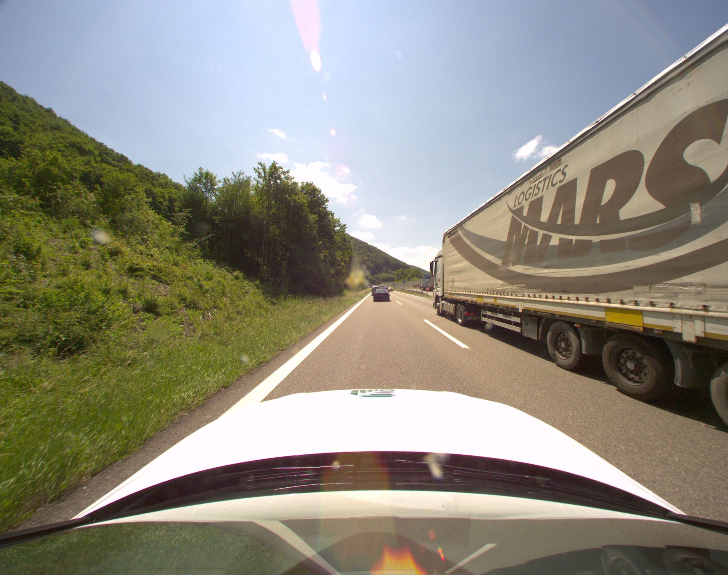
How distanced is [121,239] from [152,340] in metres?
14.5

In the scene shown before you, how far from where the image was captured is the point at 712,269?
2.73 metres

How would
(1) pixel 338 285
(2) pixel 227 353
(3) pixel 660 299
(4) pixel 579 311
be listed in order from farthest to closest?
(1) pixel 338 285, (2) pixel 227 353, (4) pixel 579 311, (3) pixel 660 299

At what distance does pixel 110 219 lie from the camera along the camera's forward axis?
56.7 ft

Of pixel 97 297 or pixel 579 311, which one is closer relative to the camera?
pixel 579 311

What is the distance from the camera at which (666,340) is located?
3.28m

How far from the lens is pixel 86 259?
10.8m

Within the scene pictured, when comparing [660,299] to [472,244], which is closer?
[660,299]

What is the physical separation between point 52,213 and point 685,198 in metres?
25.7

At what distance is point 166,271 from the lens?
45.3 ft

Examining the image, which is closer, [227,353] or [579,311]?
[579,311]

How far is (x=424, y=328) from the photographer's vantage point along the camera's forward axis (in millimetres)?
10019

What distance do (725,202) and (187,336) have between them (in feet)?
36.6

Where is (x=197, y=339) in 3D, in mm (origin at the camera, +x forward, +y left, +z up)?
(8101, 5100, -1572)

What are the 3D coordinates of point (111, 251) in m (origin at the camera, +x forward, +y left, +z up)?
(13.49, 12.74, 1.66)

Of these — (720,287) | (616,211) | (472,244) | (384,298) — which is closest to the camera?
(720,287)

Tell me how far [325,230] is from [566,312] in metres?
30.6

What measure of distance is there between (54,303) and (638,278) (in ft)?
35.1

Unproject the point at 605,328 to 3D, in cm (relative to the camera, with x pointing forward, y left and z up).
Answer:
(419, -364, -65)

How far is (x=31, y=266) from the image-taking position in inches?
305

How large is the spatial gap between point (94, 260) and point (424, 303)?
2166 centimetres

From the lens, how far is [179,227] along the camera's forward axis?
72.2ft

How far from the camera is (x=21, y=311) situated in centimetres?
584
